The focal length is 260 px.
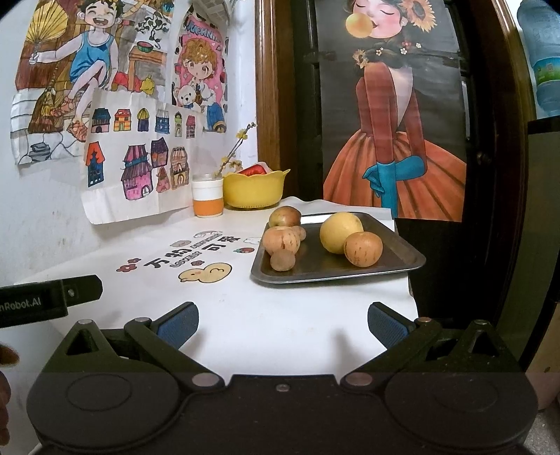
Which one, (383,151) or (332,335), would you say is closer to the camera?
(332,335)

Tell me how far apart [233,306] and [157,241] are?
28.7cm

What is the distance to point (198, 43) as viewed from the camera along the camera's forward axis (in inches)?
22.04

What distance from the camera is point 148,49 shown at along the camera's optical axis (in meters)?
0.412

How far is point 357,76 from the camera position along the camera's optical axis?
0.853 m

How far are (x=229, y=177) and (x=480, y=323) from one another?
2.141ft

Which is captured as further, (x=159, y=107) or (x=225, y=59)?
(x=225, y=59)

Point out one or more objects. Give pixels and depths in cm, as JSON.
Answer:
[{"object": "orange-and-white cup", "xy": [208, 195], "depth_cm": 62.8}, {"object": "metal tray", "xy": [402, 266], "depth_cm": 26.6}, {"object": "yellow bowl", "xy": [254, 189], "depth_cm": 67.3}, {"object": "poster", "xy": [395, 140], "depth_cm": 89.1}]

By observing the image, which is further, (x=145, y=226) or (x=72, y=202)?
(x=145, y=226)

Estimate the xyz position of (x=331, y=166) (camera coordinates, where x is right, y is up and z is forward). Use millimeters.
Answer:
(195, 298, 1000)

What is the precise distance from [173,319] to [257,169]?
0.621 metres

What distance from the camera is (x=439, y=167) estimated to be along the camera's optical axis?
86.7cm

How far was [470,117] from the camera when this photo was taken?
761mm

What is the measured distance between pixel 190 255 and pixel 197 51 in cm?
59.1

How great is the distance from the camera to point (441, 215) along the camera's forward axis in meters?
0.918

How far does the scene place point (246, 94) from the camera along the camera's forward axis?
802 millimetres

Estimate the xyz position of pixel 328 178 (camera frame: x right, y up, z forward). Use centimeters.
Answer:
(18.6, 25.1, 101.9)

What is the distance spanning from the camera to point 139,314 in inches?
8.51
